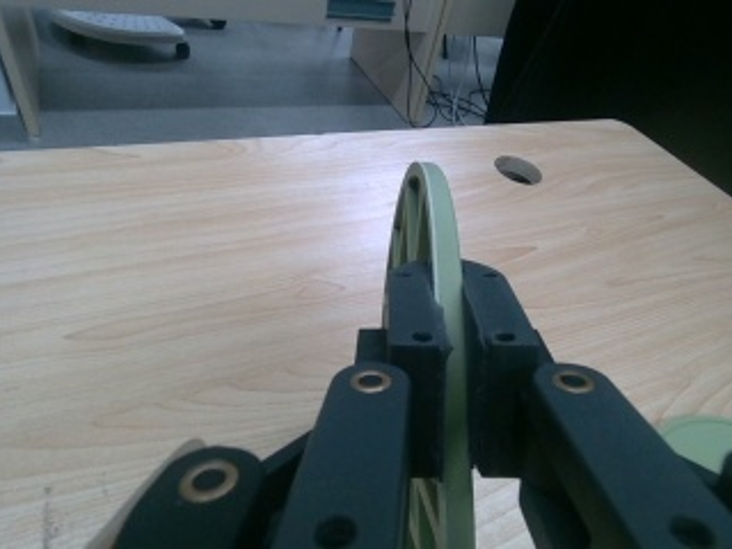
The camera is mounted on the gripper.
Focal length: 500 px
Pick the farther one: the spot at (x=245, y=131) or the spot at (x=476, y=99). the spot at (x=476, y=99)
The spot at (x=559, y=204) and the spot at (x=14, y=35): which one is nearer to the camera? the spot at (x=559, y=204)
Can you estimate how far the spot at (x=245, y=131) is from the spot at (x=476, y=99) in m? 0.98 meters
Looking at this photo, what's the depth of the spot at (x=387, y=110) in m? 1.80 meters
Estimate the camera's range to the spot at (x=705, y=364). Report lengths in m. 0.34 meters
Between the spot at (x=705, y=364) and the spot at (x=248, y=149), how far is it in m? 0.39 meters
